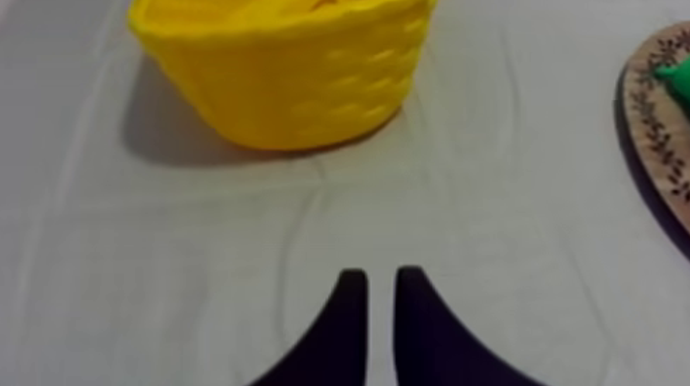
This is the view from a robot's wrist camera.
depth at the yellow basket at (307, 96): 32.3 centimeters.
